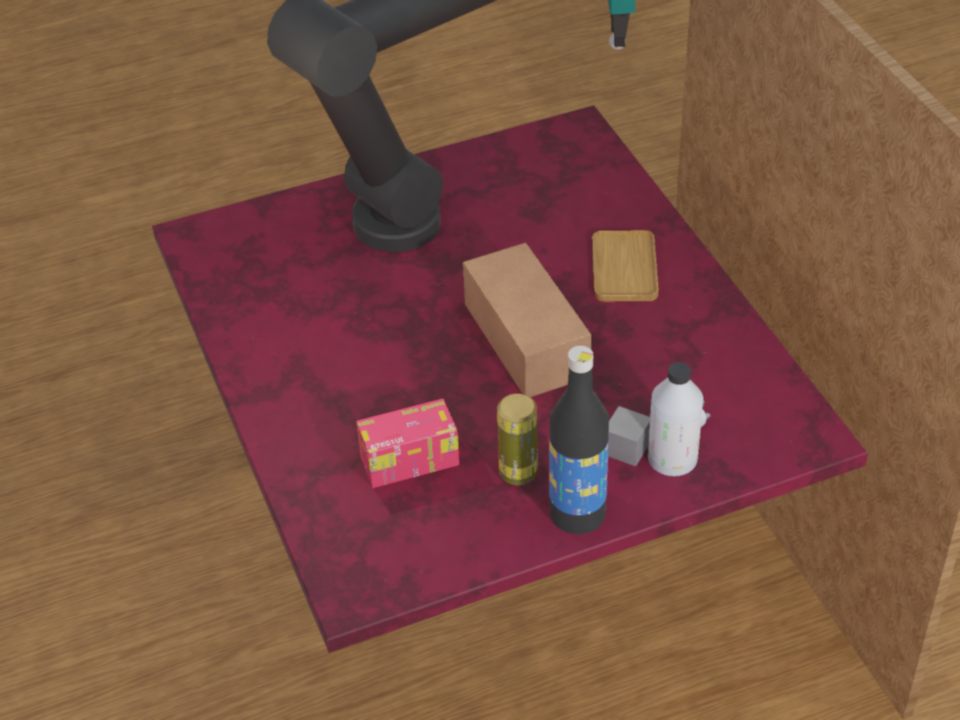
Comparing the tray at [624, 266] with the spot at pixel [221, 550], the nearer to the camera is the tray at [624, 266].
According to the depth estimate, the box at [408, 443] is 2.25 metres from the camera.
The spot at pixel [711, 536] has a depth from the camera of 3.19 metres.
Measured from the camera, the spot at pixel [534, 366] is 2.37 metres away.
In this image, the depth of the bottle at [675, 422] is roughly 2.22 metres.
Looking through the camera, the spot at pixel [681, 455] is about 2.27 metres away.
